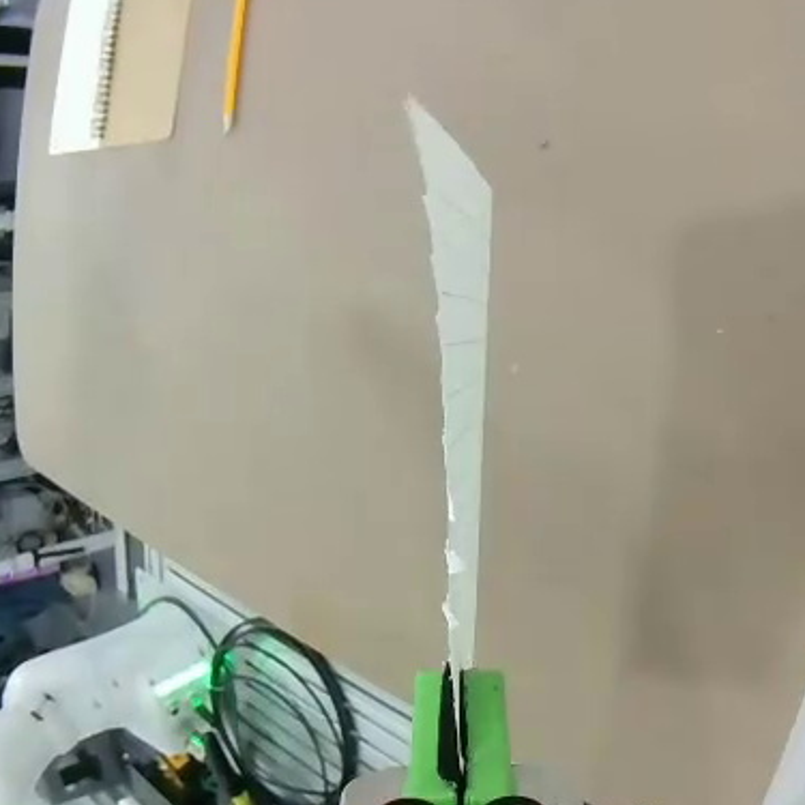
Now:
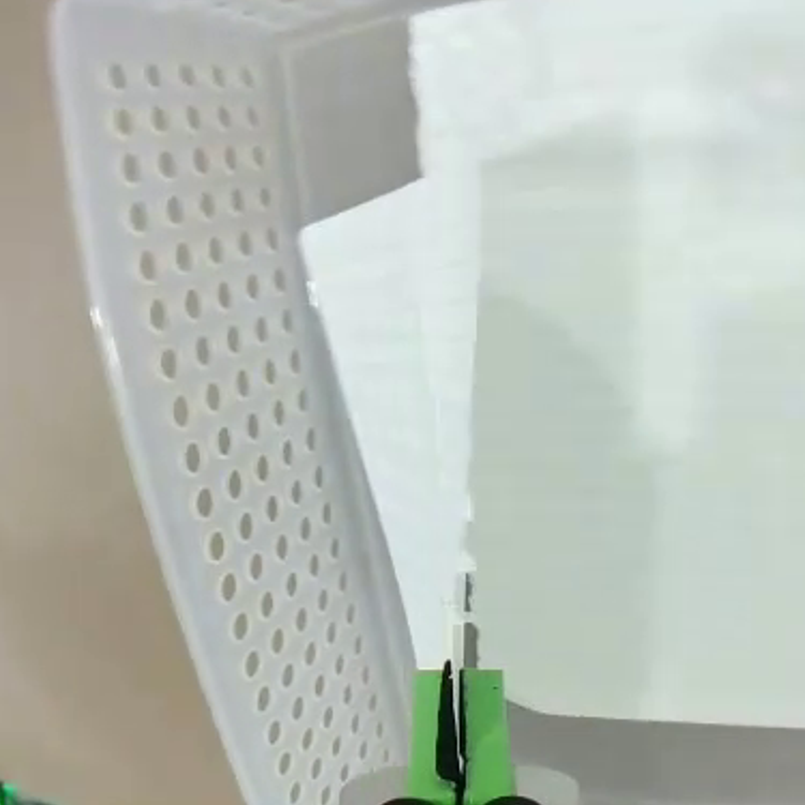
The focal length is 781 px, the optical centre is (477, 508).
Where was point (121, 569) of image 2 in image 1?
[638, 498]
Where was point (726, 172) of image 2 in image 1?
out of view
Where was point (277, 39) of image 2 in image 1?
out of view
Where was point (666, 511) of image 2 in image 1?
out of view
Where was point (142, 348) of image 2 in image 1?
out of view
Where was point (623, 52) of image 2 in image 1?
out of view
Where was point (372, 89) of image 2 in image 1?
out of view
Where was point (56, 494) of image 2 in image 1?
[598, 414]
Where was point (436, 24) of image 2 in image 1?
out of view
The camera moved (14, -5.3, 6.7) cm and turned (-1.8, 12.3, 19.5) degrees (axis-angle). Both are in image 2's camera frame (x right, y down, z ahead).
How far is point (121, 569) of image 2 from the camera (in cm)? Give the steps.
Match in image 1: (638, 498)
Lens distortion: too large to triangulate
Estimated depth: about 30.5 cm
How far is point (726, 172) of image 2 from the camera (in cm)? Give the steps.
Match in image 1: out of view, so can't triangulate
Estimated depth: about 16.8 cm
